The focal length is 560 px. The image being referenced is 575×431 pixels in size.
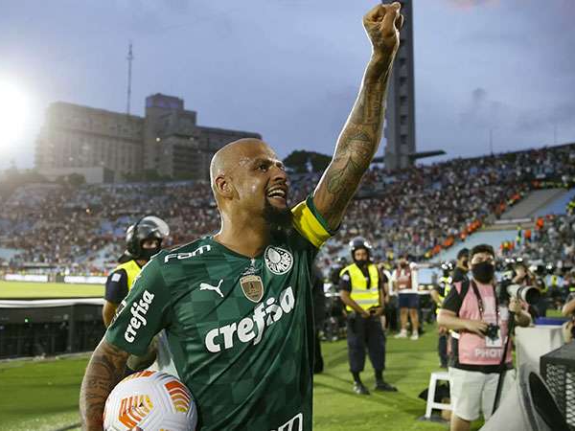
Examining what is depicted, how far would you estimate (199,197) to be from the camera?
5634 cm

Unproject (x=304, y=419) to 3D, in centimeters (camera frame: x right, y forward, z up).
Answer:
(5, 178, -65)

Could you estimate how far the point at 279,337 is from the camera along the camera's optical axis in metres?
1.70

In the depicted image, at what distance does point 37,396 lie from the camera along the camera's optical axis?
24.6ft

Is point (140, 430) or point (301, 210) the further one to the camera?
point (301, 210)

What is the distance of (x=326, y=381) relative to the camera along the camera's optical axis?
823 centimetres

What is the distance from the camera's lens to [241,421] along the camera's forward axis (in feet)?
5.40

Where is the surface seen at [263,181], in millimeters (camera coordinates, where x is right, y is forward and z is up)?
(-78, 1817, 110)

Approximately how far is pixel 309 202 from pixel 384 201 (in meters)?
42.5

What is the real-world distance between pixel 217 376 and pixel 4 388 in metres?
7.52

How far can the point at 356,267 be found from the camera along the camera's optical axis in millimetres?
7924

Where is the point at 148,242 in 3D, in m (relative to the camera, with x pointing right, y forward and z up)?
(-1.13, 4.63, -0.22)

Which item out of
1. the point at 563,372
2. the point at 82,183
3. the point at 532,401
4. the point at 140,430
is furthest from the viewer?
the point at 82,183

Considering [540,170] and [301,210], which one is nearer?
[301,210]

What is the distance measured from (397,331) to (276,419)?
1435 cm

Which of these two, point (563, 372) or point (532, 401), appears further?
point (563, 372)

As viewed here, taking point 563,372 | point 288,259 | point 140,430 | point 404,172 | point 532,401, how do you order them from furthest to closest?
point 404,172
point 563,372
point 532,401
point 288,259
point 140,430

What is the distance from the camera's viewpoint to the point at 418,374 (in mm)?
8880

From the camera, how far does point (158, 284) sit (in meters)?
1.72

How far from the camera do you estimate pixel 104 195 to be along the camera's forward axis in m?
63.5

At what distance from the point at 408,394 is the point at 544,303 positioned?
719 centimetres

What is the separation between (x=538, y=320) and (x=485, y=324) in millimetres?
4431

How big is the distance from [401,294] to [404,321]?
32.5 inches
